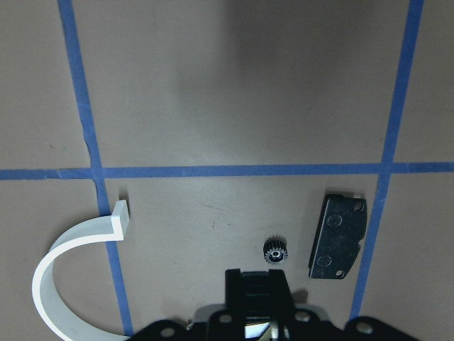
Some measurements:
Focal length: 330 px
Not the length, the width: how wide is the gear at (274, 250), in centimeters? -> 2.1 cm.
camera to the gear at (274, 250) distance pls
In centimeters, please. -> 30.1 cm.
